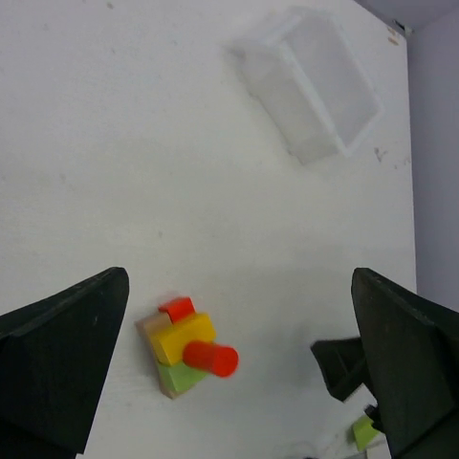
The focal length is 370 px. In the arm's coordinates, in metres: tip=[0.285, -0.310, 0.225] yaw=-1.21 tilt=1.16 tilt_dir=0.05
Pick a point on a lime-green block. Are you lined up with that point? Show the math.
Lime-green block: at (179, 377)
Where the gripper would land if lowered vertically: (97, 305)
Error right in the image ≈ 0.062 m
Error up in the image ≈ -0.061 m
Image right, in the arm's axes = (cos(yaw), sin(yaw)) = (cos(-1.21), sin(-1.21)) = (0.353, -0.936)
Image up, in the arm's axes = (-sin(yaw), cos(yaw)) = (0.936, 0.353)
Move = error right * image right + error up * image up = 0.062 * (0.353, -0.936) + (-0.061) * (0.936, 0.353) = (-0.035, -0.080) m
Goal = tip + move = (0.285, -0.310) + (-0.035, -0.080) = (0.250, -0.390) m
Distance to move = sqrt((-0.035)^2 + (-0.080)^2) = 0.087 m
Lined up (within 0.02 m)? 0.087 >= 0.02, so no
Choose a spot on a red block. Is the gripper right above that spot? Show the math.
Red block: at (179, 308)
Where the gripper would land if lowered vertically: (97, 305)
Error right in the image ≈ 0.069 m
Error up in the image ≈ -0.002 m
Image right, in the arm's axes = (cos(yaw), sin(yaw)) = (cos(-1.21), sin(-1.21)) = (0.353, -0.936)
Image up, in the arm's axes = (-sin(yaw), cos(yaw)) = (0.936, 0.353)
Move = error right * image right + error up * image up = 0.069 * (0.353, -0.936) + (-0.002) * (0.936, 0.353) = (0.022, -0.065) m
Goal = tip + move = (0.285, -0.310) + (0.022, -0.065) = (0.307, -0.375) m
Distance to move = sqrt(0.022^2 + (-0.065)^2) = 0.069 m
Lined up (within 0.02 m)? 0.069 >= 0.02, so no
